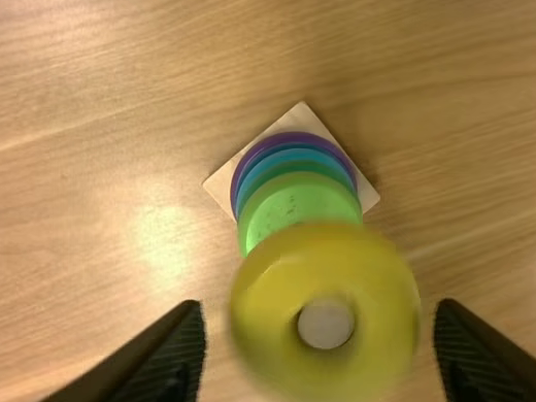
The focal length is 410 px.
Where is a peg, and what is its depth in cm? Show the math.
Position in the image: (326, 323)
Opposite edges: (297, 323), (354, 323)
Size in the image = 354 - 297 = 57 px
Physical size: about 1.4 cm
Distance = focal length * physical size / size in the image = 410 * 1.4 / 57 = 10.1 cm
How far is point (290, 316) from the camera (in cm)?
9.9
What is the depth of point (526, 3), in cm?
27.4
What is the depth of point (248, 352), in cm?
10.1
